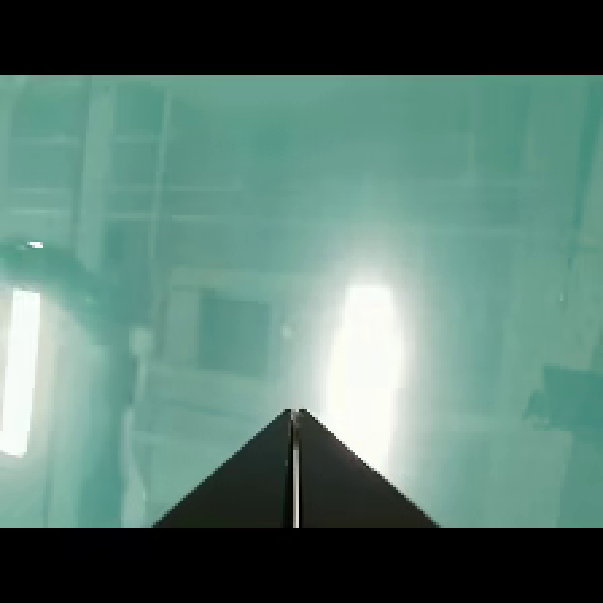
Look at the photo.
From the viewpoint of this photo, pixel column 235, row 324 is 43 cm away.
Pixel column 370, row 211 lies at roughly 38 cm from the camera.
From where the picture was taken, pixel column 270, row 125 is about 41 cm away.
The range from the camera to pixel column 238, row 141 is 42 cm.
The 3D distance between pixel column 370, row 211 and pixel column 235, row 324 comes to 12 cm.
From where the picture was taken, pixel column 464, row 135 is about 36 cm away.
